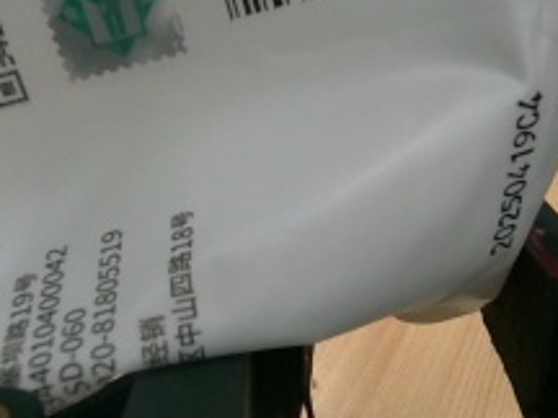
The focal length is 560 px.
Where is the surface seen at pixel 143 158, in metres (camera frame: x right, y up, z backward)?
(-0.017, 0.007, -0.074)

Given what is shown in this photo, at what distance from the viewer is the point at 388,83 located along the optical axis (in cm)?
6.7

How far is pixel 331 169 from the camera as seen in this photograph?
2.64 inches

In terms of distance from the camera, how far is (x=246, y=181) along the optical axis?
6.9 cm

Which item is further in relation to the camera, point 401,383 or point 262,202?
point 401,383

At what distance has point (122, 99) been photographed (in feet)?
0.24

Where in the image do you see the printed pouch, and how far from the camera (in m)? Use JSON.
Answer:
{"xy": [249, 117], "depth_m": 0.071}

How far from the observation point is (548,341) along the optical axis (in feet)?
0.23

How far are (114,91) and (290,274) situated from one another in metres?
0.03

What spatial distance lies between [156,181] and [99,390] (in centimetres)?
2.5

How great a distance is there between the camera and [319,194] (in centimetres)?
6.6

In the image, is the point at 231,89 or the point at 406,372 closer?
the point at 231,89

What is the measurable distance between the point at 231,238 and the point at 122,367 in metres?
0.02

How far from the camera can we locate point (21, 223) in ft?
0.25

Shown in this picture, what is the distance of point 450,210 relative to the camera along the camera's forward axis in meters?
0.07

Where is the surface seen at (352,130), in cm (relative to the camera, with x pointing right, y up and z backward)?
(0.9, 1.0, -6.7)

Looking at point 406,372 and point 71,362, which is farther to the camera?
point 406,372

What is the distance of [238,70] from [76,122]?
0.02 metres
